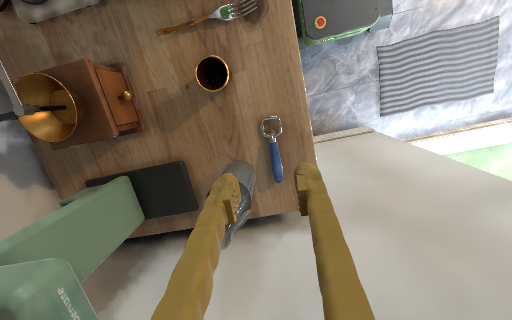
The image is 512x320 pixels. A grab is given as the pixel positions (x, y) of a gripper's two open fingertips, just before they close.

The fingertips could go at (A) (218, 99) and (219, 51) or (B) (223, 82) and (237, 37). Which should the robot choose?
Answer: A

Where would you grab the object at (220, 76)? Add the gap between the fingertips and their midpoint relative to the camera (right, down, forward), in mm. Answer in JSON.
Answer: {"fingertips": [[213, 97], [223, 54]], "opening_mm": 81, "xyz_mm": [-72, -162, 436]}

